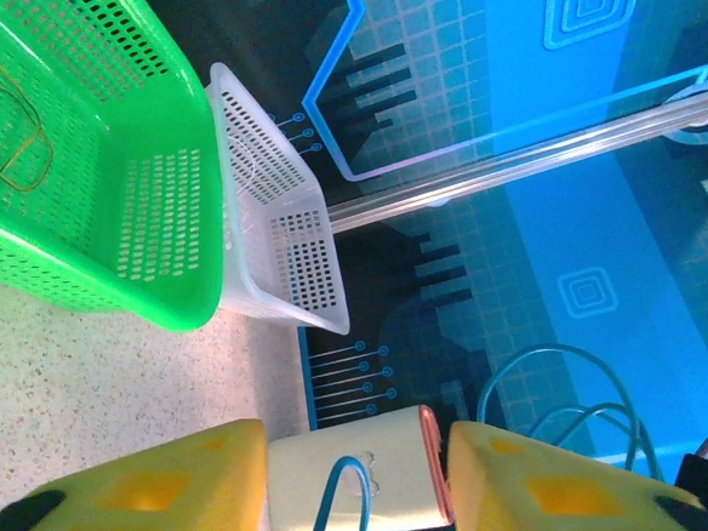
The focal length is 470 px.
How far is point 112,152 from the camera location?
43.1cm

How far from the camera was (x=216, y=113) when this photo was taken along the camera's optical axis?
452 mm

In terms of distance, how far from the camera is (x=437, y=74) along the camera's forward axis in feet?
2.18

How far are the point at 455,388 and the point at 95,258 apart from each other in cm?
57.1

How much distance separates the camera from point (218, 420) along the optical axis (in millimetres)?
497

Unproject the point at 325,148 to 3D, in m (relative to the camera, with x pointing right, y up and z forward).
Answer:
(-0.046, 0.188, 0.761)

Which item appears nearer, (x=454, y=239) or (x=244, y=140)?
(x=244, y=140)

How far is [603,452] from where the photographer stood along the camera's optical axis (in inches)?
26.17

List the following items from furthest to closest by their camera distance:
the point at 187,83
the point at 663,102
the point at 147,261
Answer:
1. the point at 663,102
2. the point at 187,83
3. the point at 147,261

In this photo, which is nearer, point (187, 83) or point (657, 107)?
point (187, 83)

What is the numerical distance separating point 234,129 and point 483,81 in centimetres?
36.6

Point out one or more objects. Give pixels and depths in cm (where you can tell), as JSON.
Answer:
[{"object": "green basket", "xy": [146, 201], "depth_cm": 41.5}, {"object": "yellowish cable", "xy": [5, 133]}, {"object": "blue cable", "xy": [329, 497]}]

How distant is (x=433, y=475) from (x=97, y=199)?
1.409 ft

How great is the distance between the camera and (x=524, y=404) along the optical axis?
0.72m

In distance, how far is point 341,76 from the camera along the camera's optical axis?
0.64 m

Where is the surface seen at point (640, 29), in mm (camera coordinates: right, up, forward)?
(394, 324, 650)

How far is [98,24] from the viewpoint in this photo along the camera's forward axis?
0.38m

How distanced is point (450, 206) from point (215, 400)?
56.1cm
